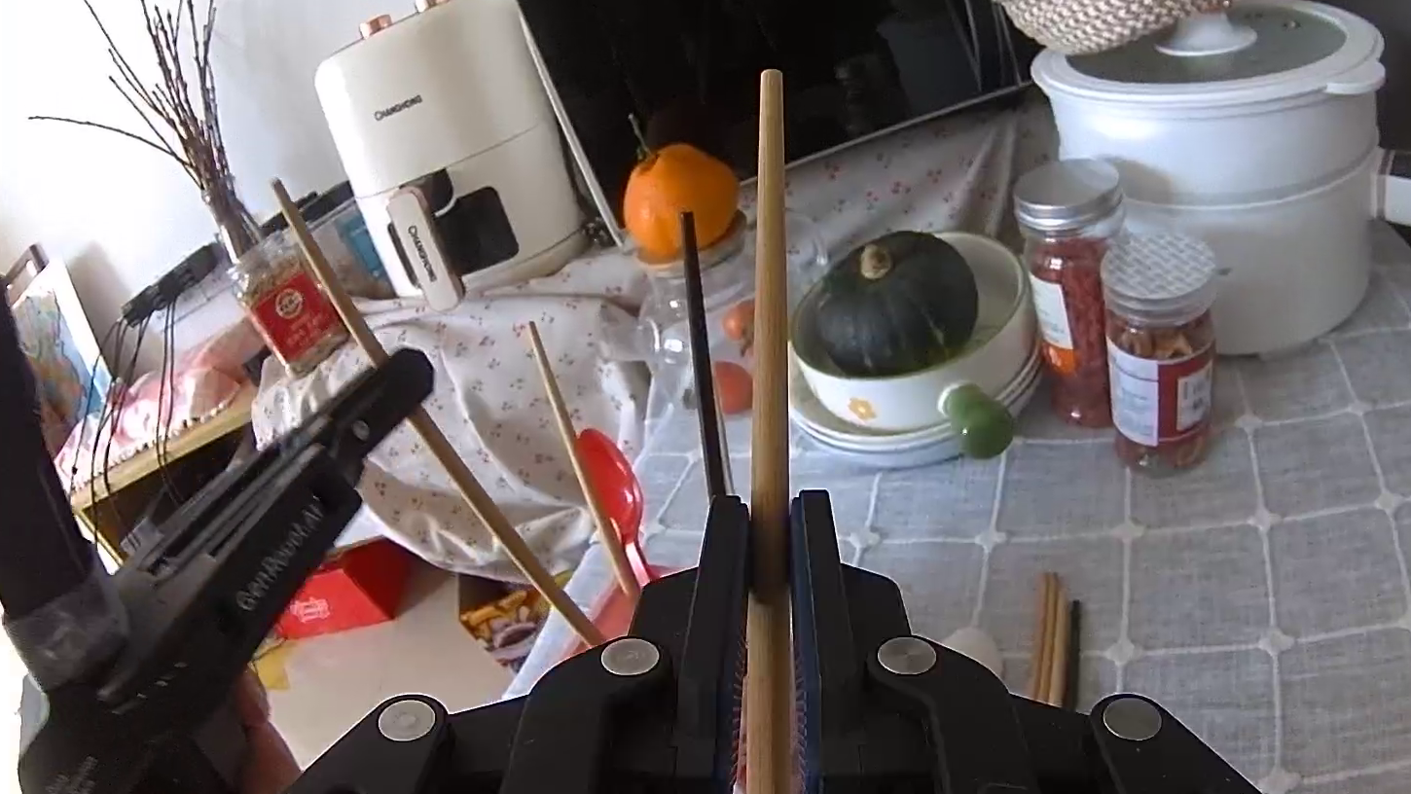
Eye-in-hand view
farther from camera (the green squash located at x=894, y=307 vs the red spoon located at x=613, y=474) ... the green squash
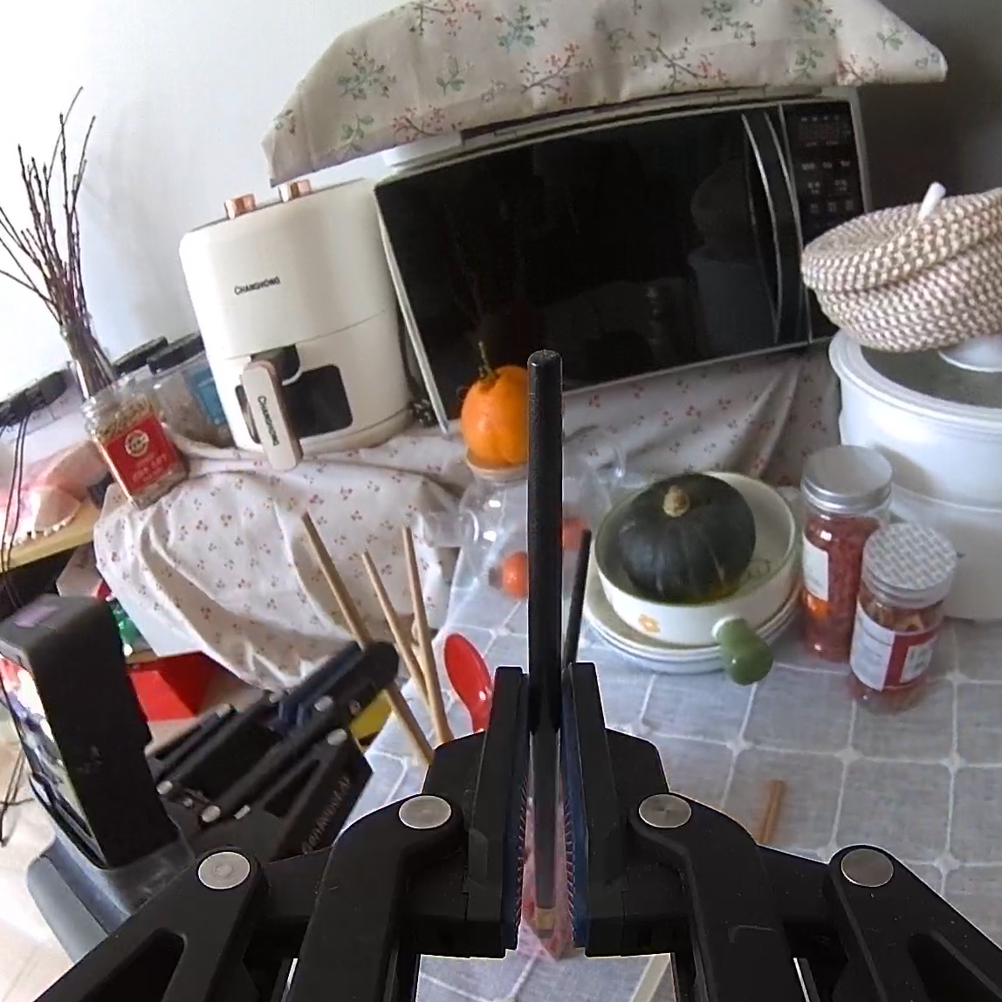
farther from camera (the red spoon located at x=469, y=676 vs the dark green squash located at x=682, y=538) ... the dark green squash
